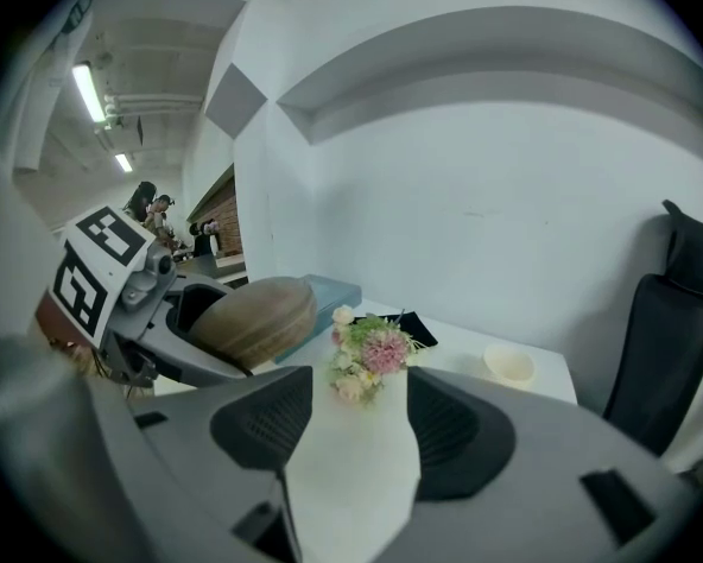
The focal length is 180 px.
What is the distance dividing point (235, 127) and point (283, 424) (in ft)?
3.59

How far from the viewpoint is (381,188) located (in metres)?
0.51

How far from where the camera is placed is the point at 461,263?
42.8 cm

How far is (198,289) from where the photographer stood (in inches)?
6.74

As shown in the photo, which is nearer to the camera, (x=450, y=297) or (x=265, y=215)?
(x=450, y=297)

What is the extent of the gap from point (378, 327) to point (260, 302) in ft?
0.65

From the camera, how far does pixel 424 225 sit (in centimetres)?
46.2

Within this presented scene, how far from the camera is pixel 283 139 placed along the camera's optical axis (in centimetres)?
53.5

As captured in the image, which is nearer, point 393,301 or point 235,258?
point 393,301

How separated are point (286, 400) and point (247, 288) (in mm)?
119

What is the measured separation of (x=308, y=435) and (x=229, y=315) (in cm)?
20.5

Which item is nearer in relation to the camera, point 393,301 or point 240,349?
point 240,349

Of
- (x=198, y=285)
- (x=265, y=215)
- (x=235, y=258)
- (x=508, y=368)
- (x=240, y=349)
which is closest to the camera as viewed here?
(x=240, y=349)

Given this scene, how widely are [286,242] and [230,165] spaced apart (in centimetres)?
86.1

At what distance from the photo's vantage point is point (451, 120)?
32.1cm

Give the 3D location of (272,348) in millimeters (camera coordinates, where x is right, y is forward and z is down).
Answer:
(-69, 145, 59)

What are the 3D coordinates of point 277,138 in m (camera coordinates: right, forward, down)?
(-0.273, 0.518, -0.518)

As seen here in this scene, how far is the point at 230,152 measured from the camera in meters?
0.88

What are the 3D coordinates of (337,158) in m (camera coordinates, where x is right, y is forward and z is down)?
(-0.051, 0.568, -0.444)

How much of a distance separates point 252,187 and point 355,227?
0.47 metres

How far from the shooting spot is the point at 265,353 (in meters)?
0.14

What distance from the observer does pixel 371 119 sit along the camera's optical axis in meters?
0.45

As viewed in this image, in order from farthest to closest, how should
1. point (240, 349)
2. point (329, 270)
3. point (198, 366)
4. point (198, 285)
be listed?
point (329, 270) > point (198, 285) > point (240, 349) > point (198, 366)
